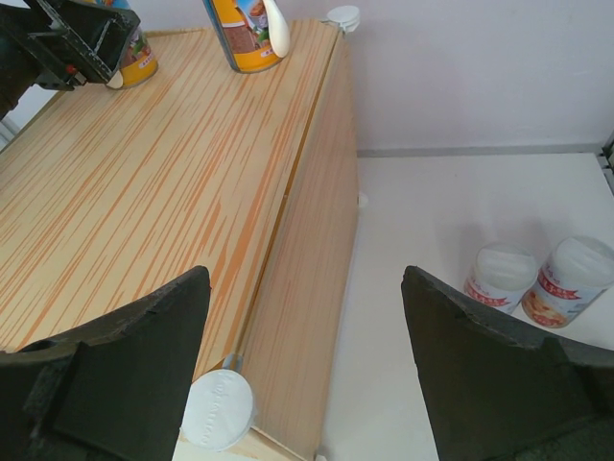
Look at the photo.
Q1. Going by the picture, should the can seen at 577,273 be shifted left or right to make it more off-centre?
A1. right

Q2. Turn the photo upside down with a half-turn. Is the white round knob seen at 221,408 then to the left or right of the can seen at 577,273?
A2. right

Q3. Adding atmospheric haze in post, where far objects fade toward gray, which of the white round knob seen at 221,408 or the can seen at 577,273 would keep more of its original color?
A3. the white round knob

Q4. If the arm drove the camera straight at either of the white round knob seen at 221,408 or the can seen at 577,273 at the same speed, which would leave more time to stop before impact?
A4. the can

